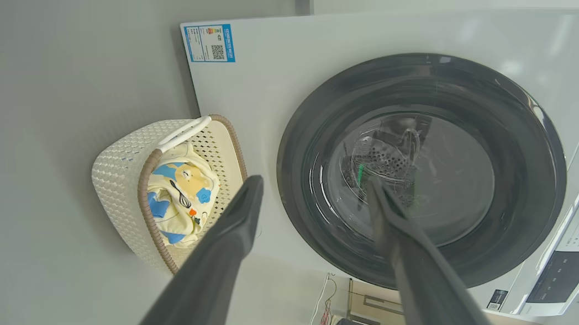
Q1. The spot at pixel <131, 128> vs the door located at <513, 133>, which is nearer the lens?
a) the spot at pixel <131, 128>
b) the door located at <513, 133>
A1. b

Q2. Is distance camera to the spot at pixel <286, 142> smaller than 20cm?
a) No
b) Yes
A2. a

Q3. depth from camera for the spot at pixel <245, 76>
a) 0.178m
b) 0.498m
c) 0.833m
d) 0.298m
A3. b

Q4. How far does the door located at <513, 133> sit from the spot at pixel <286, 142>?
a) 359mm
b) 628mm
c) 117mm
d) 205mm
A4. a

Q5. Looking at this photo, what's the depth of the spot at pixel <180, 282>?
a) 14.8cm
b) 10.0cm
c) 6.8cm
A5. c

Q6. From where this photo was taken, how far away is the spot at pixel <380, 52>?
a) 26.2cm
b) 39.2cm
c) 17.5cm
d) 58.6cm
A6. b

